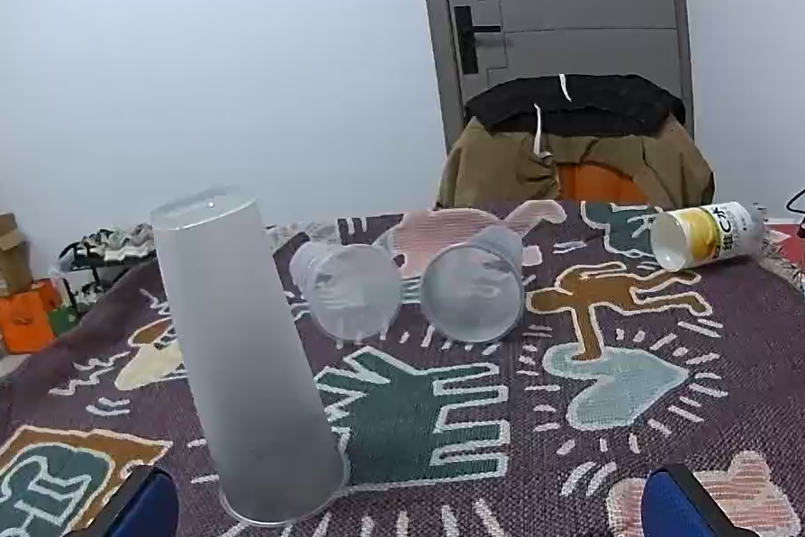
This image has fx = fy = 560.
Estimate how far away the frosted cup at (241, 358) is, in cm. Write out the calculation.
Real size: about 6.4 cm
Edge pixels: (187, 377), (299, 339)
Size in pixels = sqrt((299 - 187)^2 + (377 - 339)^2) = 118 px
Depth = focal length * real size / size in pixels = 560 * 6.4 / 118 = 30.4 cm
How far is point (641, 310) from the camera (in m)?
0.473
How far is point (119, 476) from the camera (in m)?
0.352
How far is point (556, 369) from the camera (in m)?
0.412
